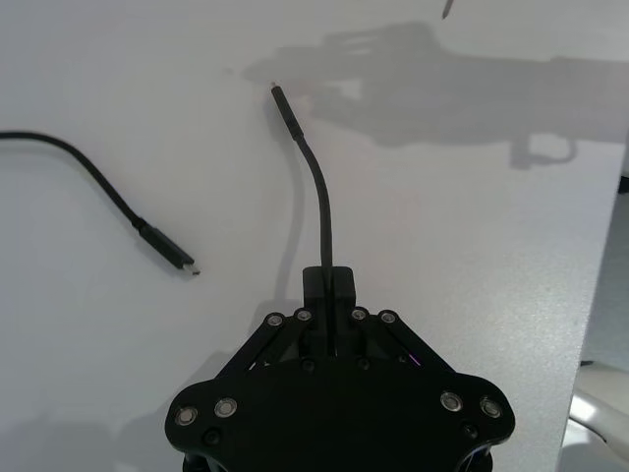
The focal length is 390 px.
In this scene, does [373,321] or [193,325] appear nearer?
[373,321]

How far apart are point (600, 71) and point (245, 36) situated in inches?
9.76

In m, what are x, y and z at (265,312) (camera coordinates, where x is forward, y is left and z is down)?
(0.176, 0.022, 0.034)

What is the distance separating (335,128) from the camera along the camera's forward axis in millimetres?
229

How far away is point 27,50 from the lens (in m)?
0.22

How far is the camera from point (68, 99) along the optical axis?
0.693 ft

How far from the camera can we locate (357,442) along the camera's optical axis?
0.09 meters

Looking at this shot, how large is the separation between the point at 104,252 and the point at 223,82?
122 millimetres

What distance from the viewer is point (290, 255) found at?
0.19 m

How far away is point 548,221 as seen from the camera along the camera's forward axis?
217mm

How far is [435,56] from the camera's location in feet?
0.87

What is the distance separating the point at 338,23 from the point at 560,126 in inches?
6.48

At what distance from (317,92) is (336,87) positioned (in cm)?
1.4

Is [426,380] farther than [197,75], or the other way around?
[197,75]

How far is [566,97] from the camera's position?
0.26 meters

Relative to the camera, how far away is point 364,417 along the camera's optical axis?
9.8 centimetres

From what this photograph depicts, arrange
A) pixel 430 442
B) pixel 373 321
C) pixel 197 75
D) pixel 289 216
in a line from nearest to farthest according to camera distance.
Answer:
1. pixel 430 442
2. pixel 373 321
3. pixel 289 216
4. pixel 197 75

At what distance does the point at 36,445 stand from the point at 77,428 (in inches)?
0.55

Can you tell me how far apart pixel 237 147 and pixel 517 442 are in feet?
0.65

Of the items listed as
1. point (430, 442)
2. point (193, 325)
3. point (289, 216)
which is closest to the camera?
point (430, 442)

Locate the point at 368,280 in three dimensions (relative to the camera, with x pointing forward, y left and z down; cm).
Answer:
(19.0, -2.7, 2.1)

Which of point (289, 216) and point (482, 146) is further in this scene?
point (482, 146)

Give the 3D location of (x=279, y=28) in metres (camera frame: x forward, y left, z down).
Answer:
(0.262, 0.023, -0.143)
